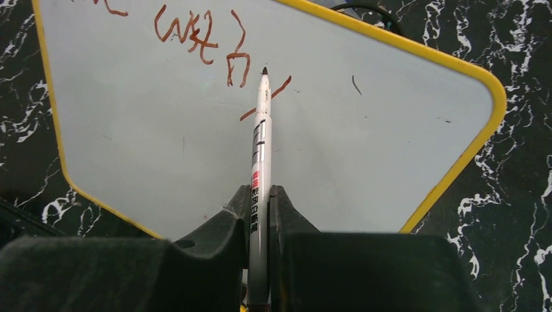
Query: need distance pixel column 475, row 208 to pixel column 288, row 160
Give it in centimetres.
Result: 31.0 cm
Query: What's the depth of pixel column 342, row 103 in this frame? Give it in centimetres.
Result: 18.1 cm
Query: Verify: pixel column 79, row 221 has smaller depth from the camera than pixel column 288, row 160.
Result: no
Query: Give me the difference in range between pixel column 190, row 140 and pixel column 402, row 45, the first being farther. Give it in centimetres.
Result: 8.3 cm
Query: Kindly provide the distance between pixel column 79, row 221 and pixel column 422, row 233. Give it in centimetres.
Result: 43.9 cm
Query: Find the distance between pixel column 475, row 208 and the camera. Give it in centimetres.
Result: 37.4 cm
Query: Let me know the depth of pixel column 422, row 233. Give it in centimetres.
Result: 36.6 cm
